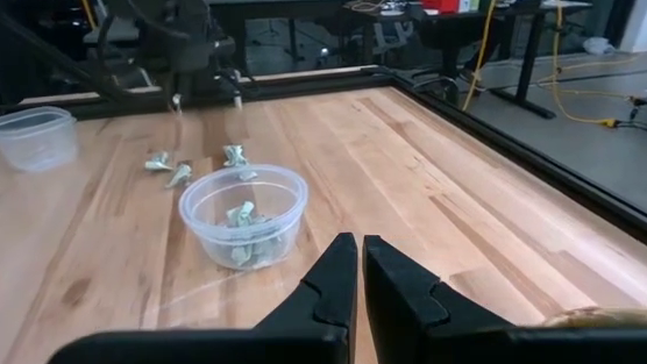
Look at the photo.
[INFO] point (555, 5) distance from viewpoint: 271.6 centimeters
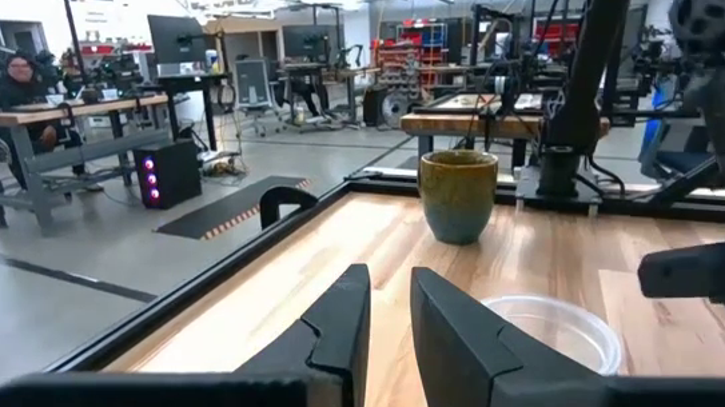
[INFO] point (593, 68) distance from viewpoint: 58.4 centimeters
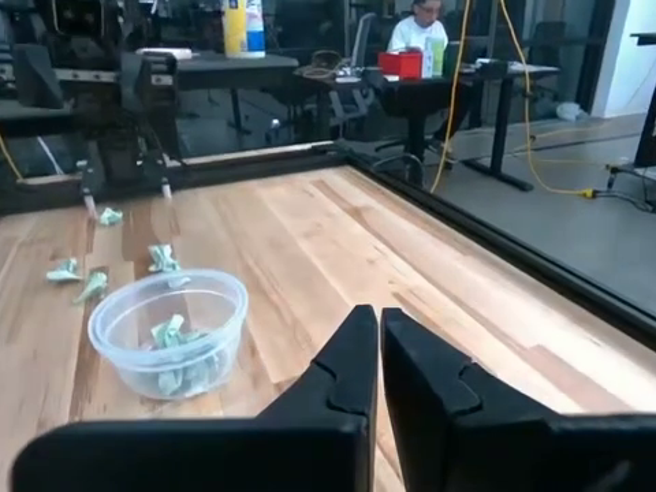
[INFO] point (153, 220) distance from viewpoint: 58.9 centimeters
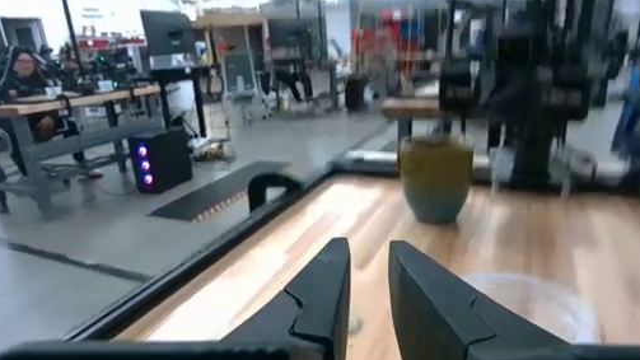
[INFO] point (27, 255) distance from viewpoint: 287.3 centimeters
